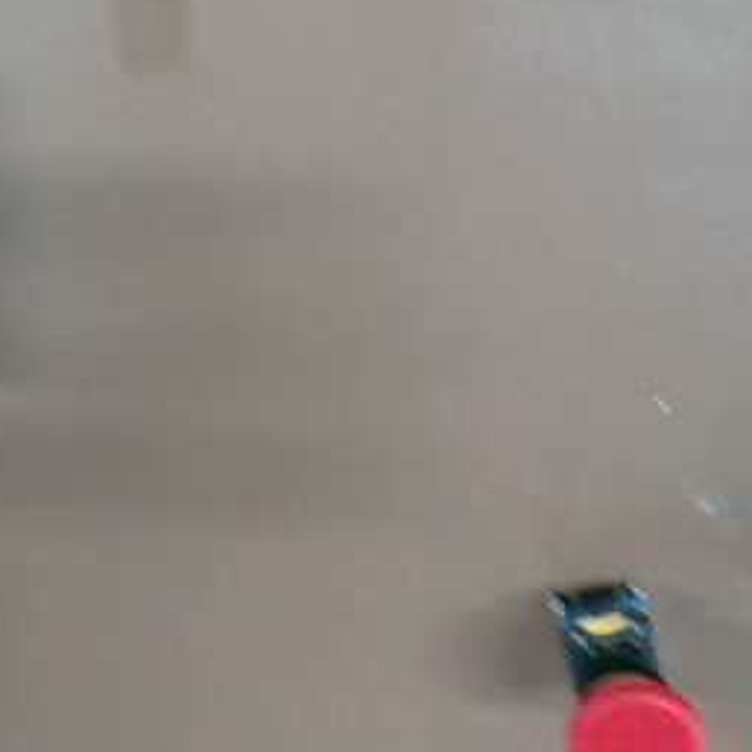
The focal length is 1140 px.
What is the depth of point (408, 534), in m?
0.401
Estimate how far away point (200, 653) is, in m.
0.425
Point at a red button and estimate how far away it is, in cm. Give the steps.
Position in the image: (636, 732)
Edges: (569, 738), (706, 738)
Size in the image = 706 - 569 = 137 px
Actual size ≈ 3.8 cm
Depth = focal length * actual size / size in the image = 1140 * 3.8 / 137 = 31.6 cm
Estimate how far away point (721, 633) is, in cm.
39.2
